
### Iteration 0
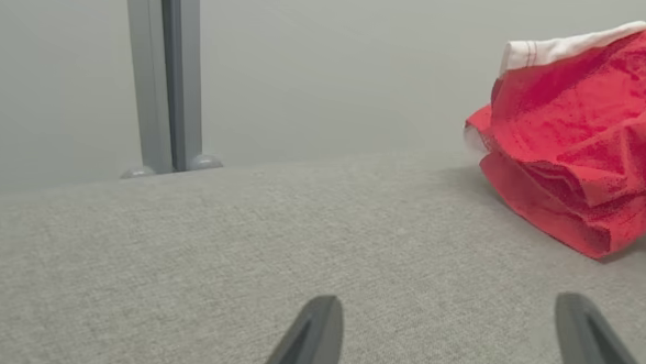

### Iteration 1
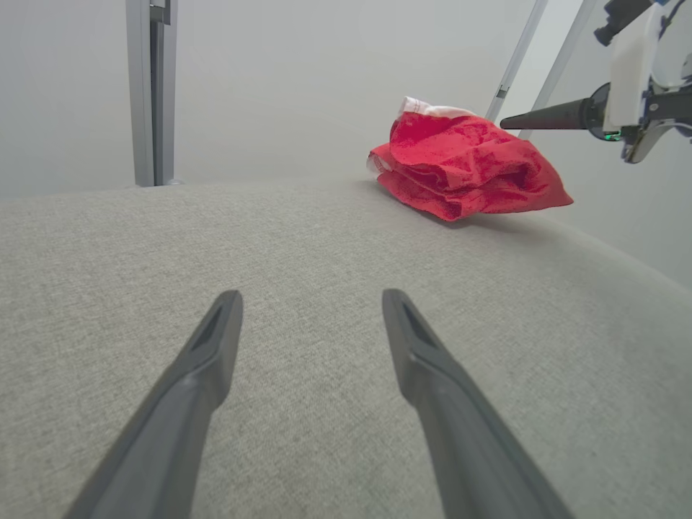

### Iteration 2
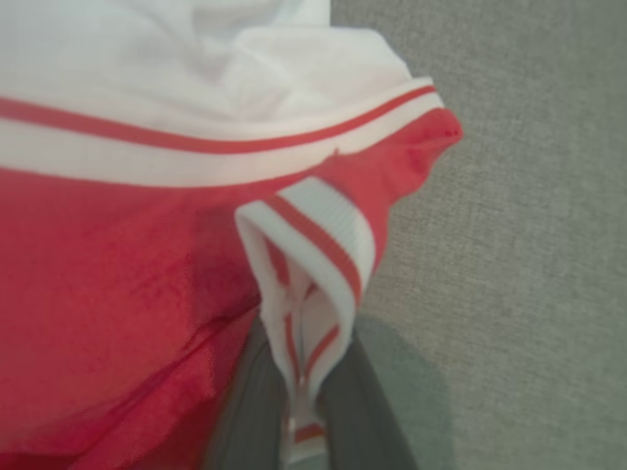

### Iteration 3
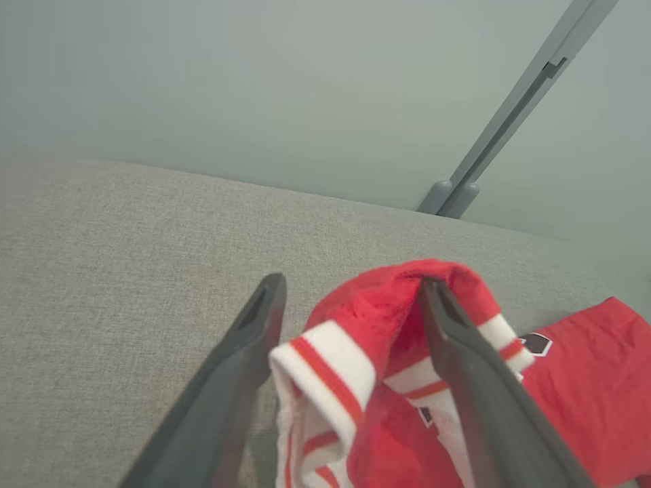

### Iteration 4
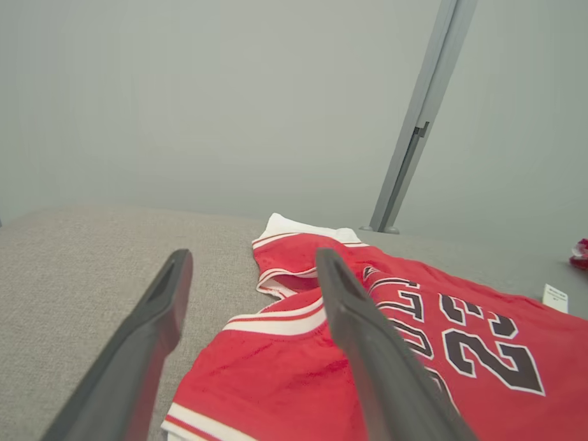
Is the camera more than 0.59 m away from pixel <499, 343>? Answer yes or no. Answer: no
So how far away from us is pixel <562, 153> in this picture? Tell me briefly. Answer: That's 0.760 m.
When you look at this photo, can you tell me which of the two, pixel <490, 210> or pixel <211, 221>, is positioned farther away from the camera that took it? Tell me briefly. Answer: Pixel <490, 210> is farther.
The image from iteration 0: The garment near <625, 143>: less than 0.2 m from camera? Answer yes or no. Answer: no
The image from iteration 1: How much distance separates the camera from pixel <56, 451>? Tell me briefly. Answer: Maybe 0.097 m.
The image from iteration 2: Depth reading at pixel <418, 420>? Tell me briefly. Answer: 0.107 m from the camera.
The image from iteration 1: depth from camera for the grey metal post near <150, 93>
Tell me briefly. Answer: It's about 0.480 m away.
